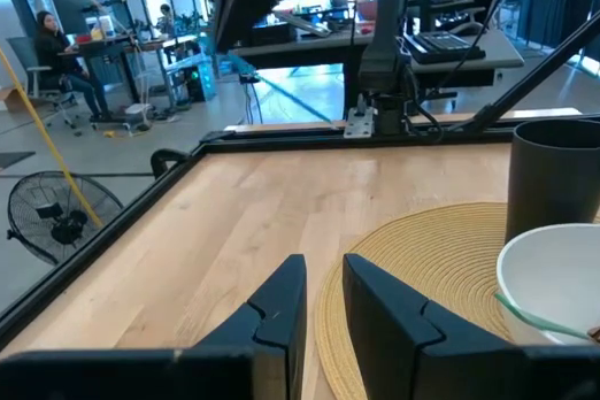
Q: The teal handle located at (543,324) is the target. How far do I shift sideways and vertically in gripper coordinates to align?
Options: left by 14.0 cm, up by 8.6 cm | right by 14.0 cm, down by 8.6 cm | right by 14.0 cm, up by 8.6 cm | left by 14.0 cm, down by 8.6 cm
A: right by 14.0 cm, down by 8.6 cm
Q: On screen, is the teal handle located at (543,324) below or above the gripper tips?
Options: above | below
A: below
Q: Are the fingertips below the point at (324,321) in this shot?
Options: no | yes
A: no
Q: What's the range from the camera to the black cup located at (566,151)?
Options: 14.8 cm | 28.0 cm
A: 28.0 cm
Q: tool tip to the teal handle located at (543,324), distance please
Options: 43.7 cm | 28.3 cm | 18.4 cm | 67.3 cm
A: 18.4 cm
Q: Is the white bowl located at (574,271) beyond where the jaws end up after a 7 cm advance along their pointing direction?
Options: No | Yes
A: Yes
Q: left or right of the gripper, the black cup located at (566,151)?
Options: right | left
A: right
